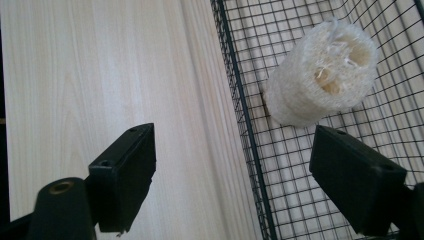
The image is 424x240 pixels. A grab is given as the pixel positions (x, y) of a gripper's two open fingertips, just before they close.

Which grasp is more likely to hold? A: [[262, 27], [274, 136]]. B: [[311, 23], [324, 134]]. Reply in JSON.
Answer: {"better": "B", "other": "slips"}

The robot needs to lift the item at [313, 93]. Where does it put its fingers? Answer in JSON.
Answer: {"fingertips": [[285, 38], [357, 119]]}

